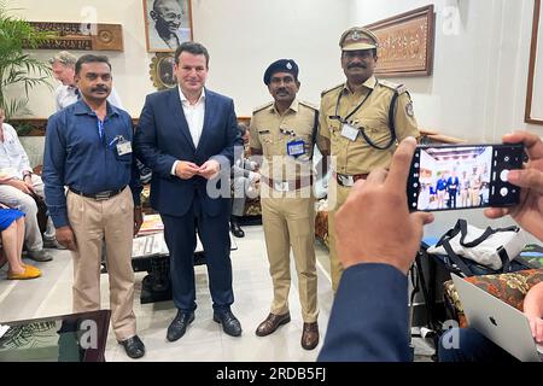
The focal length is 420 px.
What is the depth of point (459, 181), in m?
0.89
